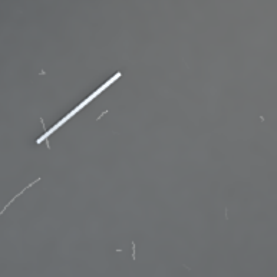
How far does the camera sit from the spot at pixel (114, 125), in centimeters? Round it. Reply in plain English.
The spot at pixel (114, 125) appears at a camera distance of 32 centimeters.
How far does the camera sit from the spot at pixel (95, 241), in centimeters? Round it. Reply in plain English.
The spot at pixel (95, 241) appears at a camera distance of 33 centimeters.
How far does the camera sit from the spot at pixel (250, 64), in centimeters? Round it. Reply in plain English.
The spot at pixel (250, 64) appears at a camera distance of 34 centimeters.
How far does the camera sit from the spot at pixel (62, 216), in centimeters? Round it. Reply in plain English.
The spot at pixel (62, 216) appears at a camera distance of 32 centimeters.
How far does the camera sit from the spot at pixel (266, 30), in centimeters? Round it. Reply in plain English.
The spot at pixel (266, 30) appears at a camera distance of 33 centimeters.
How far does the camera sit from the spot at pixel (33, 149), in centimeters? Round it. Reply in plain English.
The spot at pixel (33, 149) appears at a camera distance of 30 centimeters.
